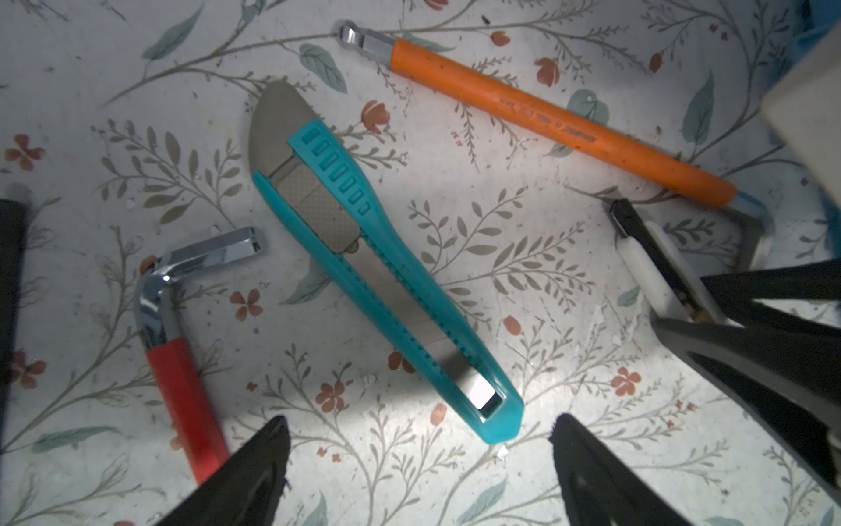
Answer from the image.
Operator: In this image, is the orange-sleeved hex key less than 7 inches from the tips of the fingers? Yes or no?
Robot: Yes.
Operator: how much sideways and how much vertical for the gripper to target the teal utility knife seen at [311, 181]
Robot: 1.5 inches left, 2.5 inches up.
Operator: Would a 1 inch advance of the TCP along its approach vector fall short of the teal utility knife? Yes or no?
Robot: Yes.
